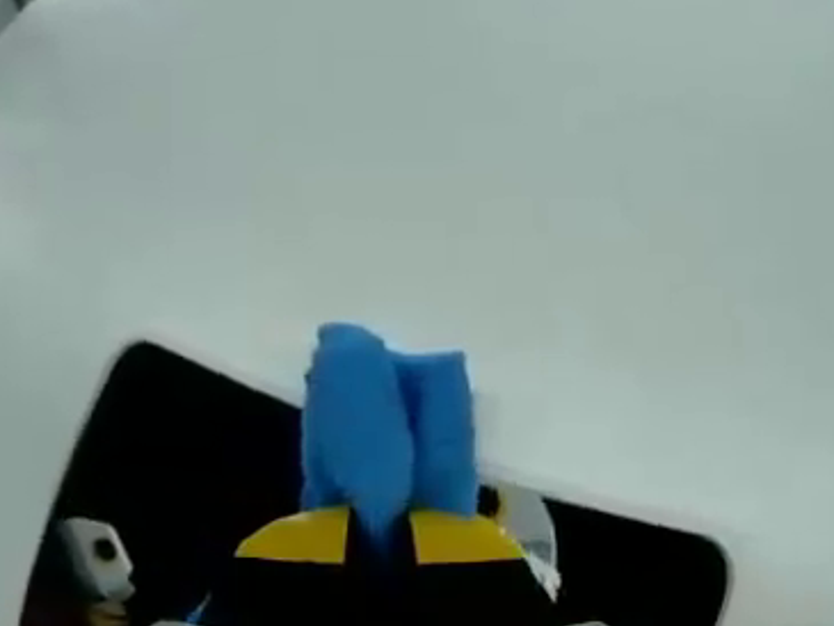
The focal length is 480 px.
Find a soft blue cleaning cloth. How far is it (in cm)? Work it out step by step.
Position in the image: (387, 414)
Endpoints: (302, 432), (471, 432)
Apparent size = 471 - 302 = 169 px
Actual size ≈ 4.1 cm
Distance = focal length · actual size / apparent size = 480 · 4.1 / 169 = 11.6 cm
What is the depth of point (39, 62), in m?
0.361
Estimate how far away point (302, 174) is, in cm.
19.6
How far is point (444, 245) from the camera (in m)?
0.166
